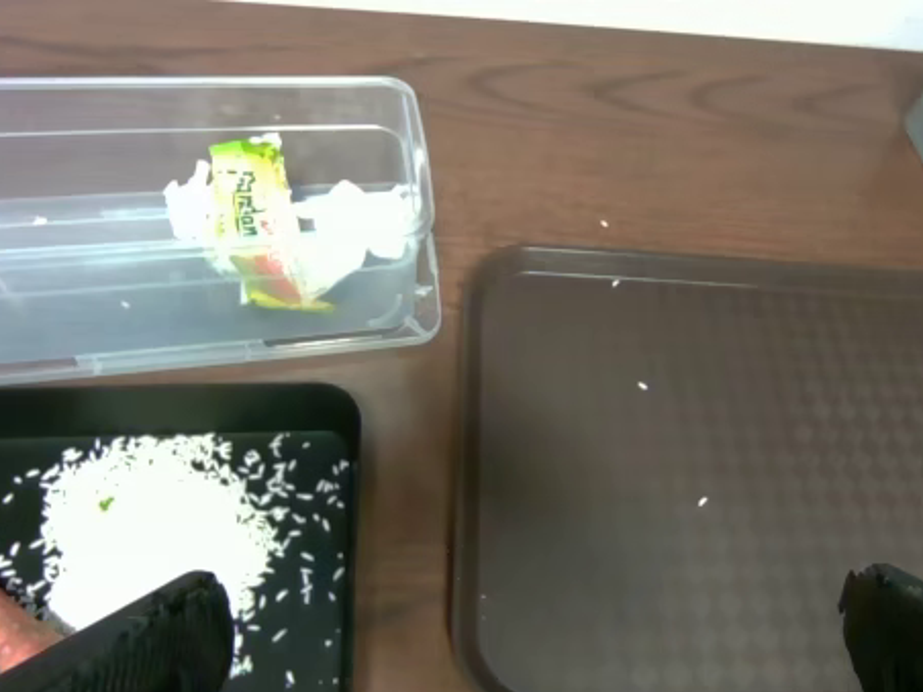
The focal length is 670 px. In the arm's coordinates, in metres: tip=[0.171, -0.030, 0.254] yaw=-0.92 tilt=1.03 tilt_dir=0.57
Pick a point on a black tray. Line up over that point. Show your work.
Black tray: at (335, 613)
Going straight down, the gripper lands: below the image
Error right in the image ≈ -0.062 m
Error up in the image ≈ 0.054 m
Image right, in the arm's axes = (cos(yaw), sin(yaw)) = (cos(-0.92), sin(-0.92)) = (0.606, -0.796)
Image up, in the arm's axes = (-sin(yaw), cos(yaw)) = (0.796, 0.606)
Move = error right × image right + error up × image up = -0.062 × (0.606, -0.796) + 0.054 × (0.796, 0.606) = (0.005, 0.082) m
New position = tip + move = (0.171, -0.030) + (0.005, 0.082) = (0.176, 0.052) m
Length of the move = √(0.005² + 0.082²) = 0.082 m
Lined up already (within 0.02 m)? 0.082 ≥ 0.02, so no
